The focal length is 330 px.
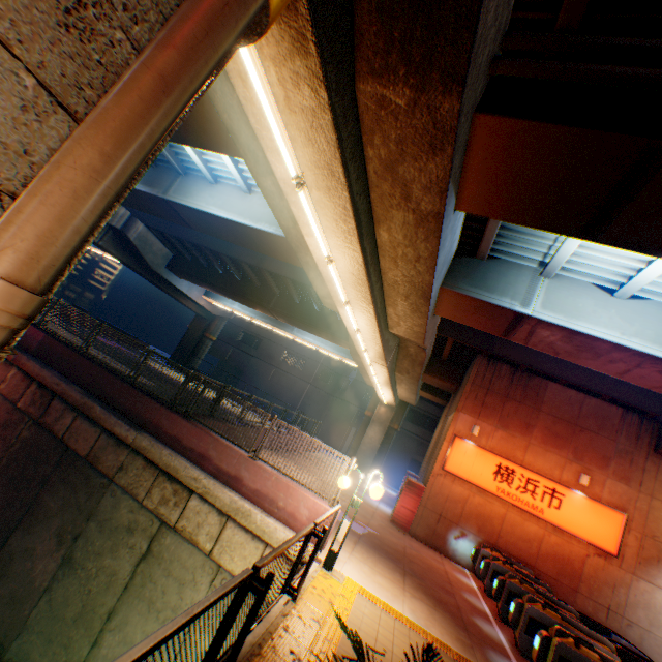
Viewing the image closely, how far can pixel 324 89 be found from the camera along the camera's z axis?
155 inches

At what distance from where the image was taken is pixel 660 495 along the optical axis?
513 inches

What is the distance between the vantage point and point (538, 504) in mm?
13586

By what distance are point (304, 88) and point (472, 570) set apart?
16905 millimetres

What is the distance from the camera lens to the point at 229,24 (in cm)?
130

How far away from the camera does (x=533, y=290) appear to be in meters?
9.20

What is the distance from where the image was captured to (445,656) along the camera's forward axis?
605 cm

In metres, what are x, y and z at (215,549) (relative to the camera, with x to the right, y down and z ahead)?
(-2.82, 5.35, 8.10)

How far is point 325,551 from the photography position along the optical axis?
7949mm

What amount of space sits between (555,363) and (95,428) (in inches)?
731

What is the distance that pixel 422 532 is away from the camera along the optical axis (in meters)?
14.2

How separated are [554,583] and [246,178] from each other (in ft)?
63.7

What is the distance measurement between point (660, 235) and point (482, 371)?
1152cm

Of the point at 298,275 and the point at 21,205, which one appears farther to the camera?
the point at 298,275

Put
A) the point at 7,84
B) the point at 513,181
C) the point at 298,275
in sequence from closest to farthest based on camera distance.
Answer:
the point at 7,84, the point at 513,181, the point at 298,275

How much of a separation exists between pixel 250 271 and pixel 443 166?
19759 millimetres

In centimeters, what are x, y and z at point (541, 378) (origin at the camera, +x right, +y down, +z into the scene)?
(978, 219, 1538)

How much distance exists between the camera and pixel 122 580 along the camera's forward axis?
27.3 ft

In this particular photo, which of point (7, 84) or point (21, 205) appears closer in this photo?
point (21, 205)

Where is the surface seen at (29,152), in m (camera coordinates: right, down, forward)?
(-1.10, -0.65, 1.21)

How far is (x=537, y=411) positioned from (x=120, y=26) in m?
17.7

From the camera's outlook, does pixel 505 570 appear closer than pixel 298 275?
Yes

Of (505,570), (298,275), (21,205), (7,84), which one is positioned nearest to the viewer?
(21,205)
